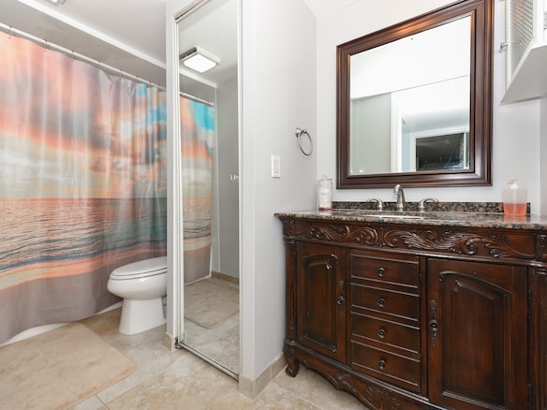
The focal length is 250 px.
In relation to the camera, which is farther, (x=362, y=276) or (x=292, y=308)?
(x=292, y=308)

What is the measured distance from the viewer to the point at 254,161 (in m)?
1.33

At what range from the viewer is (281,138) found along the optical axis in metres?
1.50

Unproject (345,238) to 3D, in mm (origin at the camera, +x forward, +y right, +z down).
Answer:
(1236, 361, 167)

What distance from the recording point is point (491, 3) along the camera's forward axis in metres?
1.30

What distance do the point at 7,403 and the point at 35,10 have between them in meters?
2.41

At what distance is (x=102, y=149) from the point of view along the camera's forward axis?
2.21 meters

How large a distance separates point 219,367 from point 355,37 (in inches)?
93.3

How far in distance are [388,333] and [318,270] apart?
42 cm

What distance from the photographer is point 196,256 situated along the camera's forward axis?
1772mm

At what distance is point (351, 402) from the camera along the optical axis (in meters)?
1.28

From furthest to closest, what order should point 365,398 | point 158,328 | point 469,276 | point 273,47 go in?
point 158,328 → point 273,47 → point 365,398 → point 469,276

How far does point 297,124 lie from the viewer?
5.43ft

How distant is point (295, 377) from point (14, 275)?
80.0 inches

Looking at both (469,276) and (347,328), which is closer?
(469,276)

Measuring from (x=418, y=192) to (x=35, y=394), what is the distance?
2448 millimetres

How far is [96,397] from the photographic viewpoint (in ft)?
4.38

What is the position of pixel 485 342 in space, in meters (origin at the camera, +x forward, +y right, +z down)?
(0.94, 0.82, 0.53)

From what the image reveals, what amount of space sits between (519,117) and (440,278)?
38.7 inches

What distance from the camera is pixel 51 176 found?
1.93m

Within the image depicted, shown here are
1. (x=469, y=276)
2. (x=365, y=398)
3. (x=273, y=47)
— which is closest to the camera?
(x=469, y=276)

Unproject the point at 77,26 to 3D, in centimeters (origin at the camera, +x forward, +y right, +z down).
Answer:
(191, -150, -136)

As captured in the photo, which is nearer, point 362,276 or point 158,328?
point 362,276
